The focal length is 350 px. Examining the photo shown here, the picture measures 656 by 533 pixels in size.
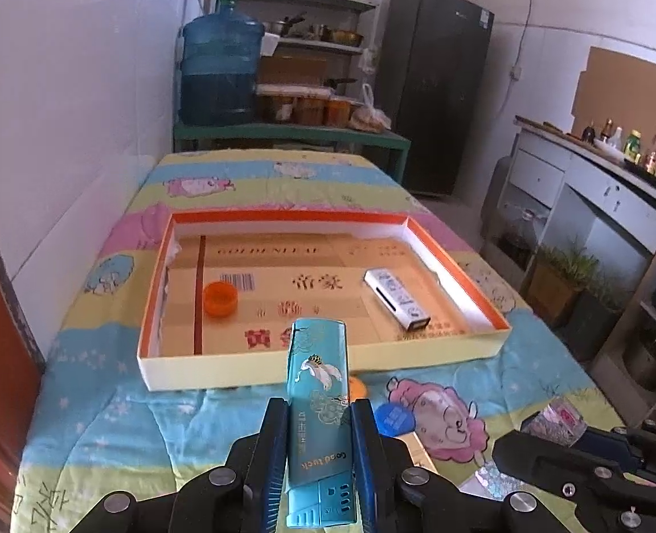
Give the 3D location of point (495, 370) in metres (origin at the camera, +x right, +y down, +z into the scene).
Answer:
(0.148, 0.088, 0.275)

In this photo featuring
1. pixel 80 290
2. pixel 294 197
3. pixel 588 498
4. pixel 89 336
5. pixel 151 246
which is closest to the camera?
pixel 588 498

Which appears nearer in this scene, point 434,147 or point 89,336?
point 89,336

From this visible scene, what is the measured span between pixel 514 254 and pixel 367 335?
5.032 feet

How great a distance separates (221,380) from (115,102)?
42.4cm

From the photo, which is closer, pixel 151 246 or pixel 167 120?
pixel 151 246

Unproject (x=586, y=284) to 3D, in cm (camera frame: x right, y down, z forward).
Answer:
(104.7, 3.1, 114.8)

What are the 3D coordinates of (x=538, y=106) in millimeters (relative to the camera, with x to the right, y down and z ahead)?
(1304, -1054, 1756)

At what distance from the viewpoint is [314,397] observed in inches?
4.61

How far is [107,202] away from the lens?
39.2 cm

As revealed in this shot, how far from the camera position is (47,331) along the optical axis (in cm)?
21.8

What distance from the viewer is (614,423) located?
0.765 feet

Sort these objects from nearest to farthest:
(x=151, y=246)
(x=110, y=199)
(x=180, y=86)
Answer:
(x=151, y=246), (x=110, y=199), (x=180, y=86)

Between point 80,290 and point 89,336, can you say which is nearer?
point 89,336

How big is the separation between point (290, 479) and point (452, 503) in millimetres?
57

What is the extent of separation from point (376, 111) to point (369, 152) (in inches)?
53.84

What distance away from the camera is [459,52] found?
6.085ft

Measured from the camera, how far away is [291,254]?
15.25 inches

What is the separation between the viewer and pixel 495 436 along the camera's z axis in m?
0.218

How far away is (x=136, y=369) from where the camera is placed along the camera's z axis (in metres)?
0.221

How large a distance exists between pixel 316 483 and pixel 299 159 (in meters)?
0.751

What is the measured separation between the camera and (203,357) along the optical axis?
204mm

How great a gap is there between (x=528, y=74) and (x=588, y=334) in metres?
1.699
